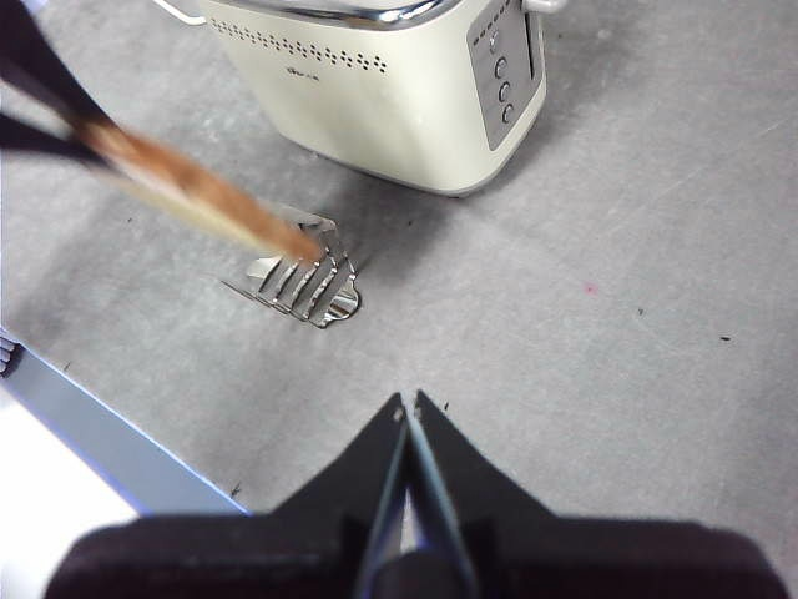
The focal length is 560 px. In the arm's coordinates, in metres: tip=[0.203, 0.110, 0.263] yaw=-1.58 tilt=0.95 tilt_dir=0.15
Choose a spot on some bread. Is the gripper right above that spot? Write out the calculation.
Bread: pixel (201, 192)
Spot straight below the gripper: (500, 574)
Offset right in the picture ≈ -0.110 m
Offset up in the picture ≈ 0.138 m
Picture right, in the arm's axes = (cos(yaw), sin(yaw)) = (cos(-1.58), sin(-1.58)) = (-0.009, -1.000)
Picture up, in the arm's axes = (-sin(yaw), cos(yaw)) = (1.000, -0.009)
Move = offset right * picture right + offset up * picture up = -0.110 * (-0.009, -1.000) + 0.138 * (1.000, -0.009) = (0.139, 0.109) m
Target = tip + move = (0.203, 0.110) + (0.139, 0.109) = (0.342, 0.219) m
Distance to move = sqrt(0.139^2 + 0.109^2) = 0.177 m
Lined up (within 0.02 m)? 0.177 >= 0.02, so no
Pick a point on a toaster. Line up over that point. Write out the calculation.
Toaster: pixel (388, 87)
Spot straight below the gripper: (500, 574)
Offset right in the picture ≈ -0.039 m
Offset up in the picture ≈ 0.271 m
Picture right, in the arm's axes = (cos(yaw), sin(yaw)) = (cos(-1.58), sin(-1.58)) = (-0.009, -1.000)
Picture up, in the arm's axes = (-sin(yaw), cos(yaw)) = (1.000, -0.009)
Move = offset right * picture right + offset up * picture up = -0.039 * (-0.009, -1.000) + 0.271 * (1.000, -0.009) = (0.271, 0.037) m
Target = tip + move = (0.203, 0.110) + (0.271, 0.037) = (0.474, 0.147) m
Distance to move = sqrt(0.271^2 + 0.037^2) = 0.274 m
Already lined up (within 0.02 m)? 0.274 >= 0.02, so no
